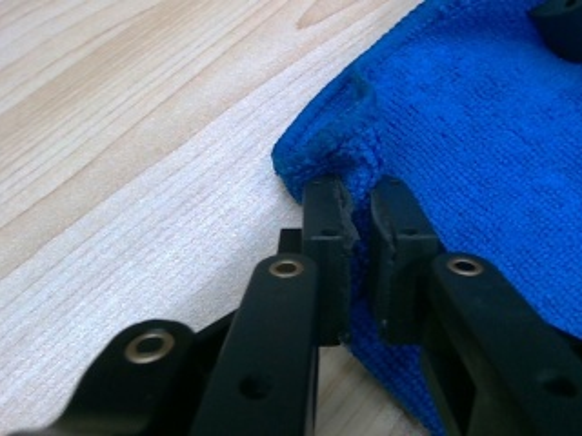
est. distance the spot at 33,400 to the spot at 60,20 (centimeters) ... 12.2
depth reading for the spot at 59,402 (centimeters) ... 10.4
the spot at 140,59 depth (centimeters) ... 13.6
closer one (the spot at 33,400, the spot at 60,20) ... spot at 33,400
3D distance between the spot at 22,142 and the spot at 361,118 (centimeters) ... 10.6
